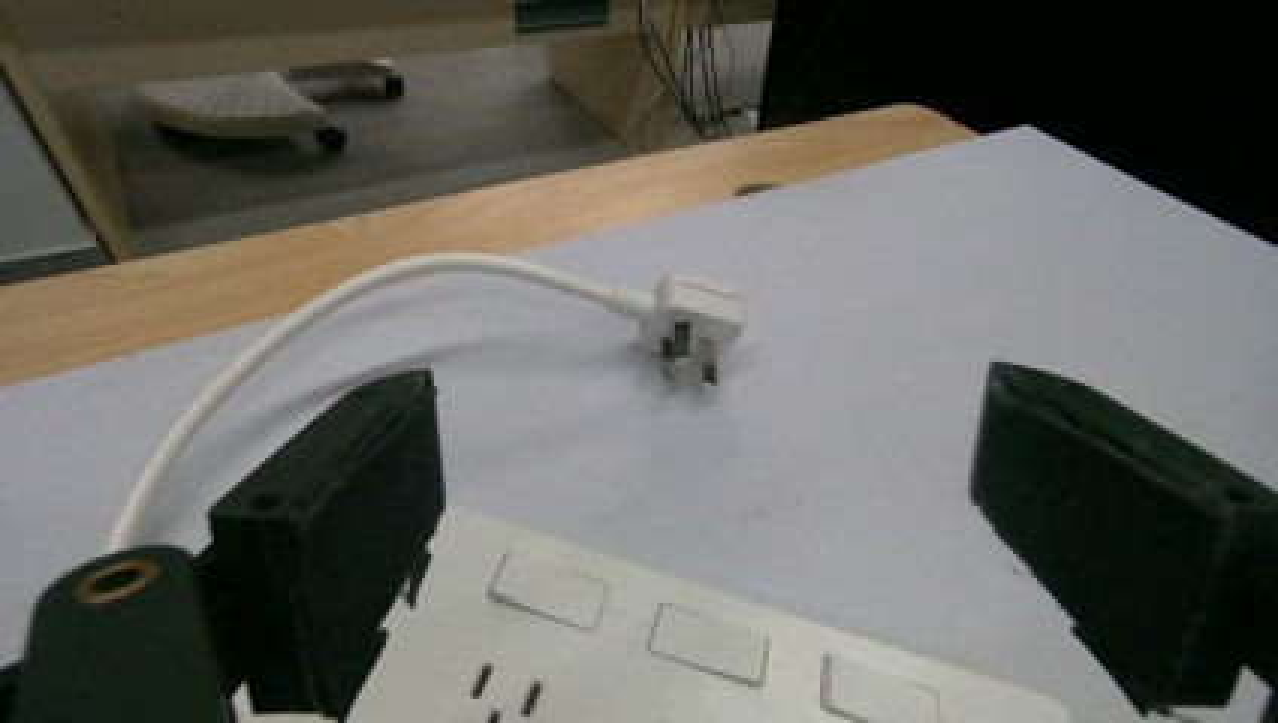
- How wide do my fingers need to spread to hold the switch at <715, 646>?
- Approximately 12 millimetres.
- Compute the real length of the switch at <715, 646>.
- Approximately 29 millimetres.
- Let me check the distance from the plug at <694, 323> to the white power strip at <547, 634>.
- Approximately 129 millimetres.
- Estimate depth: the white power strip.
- Approximately 164 millimetres.
